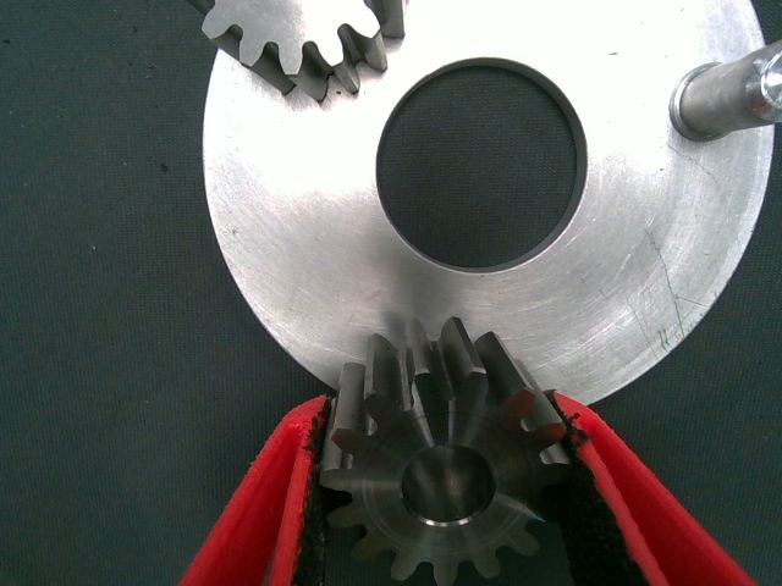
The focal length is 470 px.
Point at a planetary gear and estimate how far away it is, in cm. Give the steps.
Pixel: (446, 482)
Opposite edges: (326, 432), (567, 472)
Apparent size = sqrt((567 - 326)**2 + (472 - 432)**2) = 244 px
True size ~ 4.0 cm
Depth = focal length * true size / apparent size = 470 * 4.0 / 244 = 7.7 cm
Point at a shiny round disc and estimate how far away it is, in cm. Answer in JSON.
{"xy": [307, 256], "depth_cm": 12.2}
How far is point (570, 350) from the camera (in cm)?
12.5
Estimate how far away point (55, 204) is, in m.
0.126
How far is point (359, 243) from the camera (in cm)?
12.1
